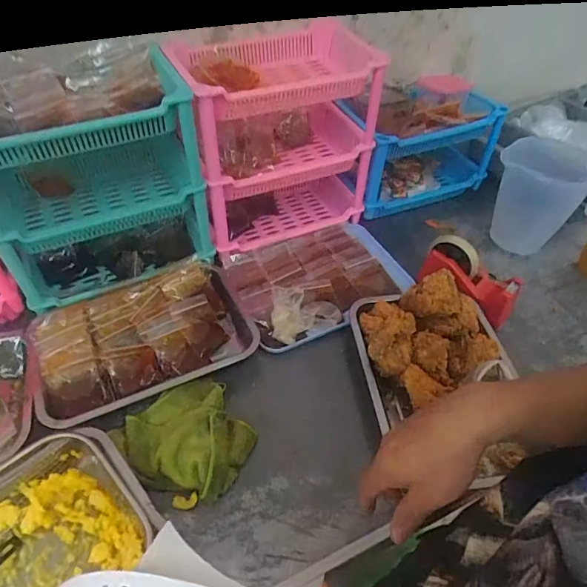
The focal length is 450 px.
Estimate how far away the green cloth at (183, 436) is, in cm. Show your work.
Opposite edges: (145, 488), (245, 421)
Actual size ≈ 15.7 cm
Size in the image = √((245 - 145)² + (488 - 421)²) = 120 px
Distance from the camera = focal length · actual size / size in the image = 450 · 15.7 / 120 = 58.9 cm
